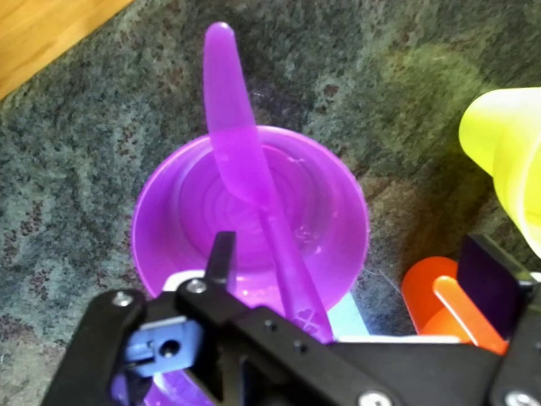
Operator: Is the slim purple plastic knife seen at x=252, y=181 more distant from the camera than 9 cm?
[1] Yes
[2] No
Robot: [1] Yes
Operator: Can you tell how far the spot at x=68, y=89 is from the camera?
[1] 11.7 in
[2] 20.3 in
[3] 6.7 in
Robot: [1] 11.7 in
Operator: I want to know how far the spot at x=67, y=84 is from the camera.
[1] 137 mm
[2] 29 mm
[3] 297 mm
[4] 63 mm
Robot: [3] 297 mm
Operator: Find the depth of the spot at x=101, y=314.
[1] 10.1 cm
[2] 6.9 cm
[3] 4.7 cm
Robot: [1] 10.1 cm
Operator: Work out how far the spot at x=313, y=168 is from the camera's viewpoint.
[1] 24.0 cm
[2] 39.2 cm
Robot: [1] 24.0 cm
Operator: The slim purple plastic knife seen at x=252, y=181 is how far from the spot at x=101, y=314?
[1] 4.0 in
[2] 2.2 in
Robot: [1] 4.0 in
